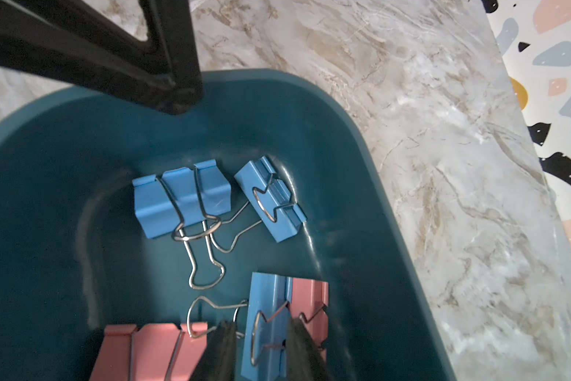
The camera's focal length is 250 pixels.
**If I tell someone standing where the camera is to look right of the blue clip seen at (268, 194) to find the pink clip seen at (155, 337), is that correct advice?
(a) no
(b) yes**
(a)

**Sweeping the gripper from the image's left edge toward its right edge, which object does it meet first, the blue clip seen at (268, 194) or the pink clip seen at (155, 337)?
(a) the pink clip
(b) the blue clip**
(a)

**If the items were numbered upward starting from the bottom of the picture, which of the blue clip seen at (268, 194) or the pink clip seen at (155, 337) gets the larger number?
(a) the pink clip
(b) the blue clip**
(b)

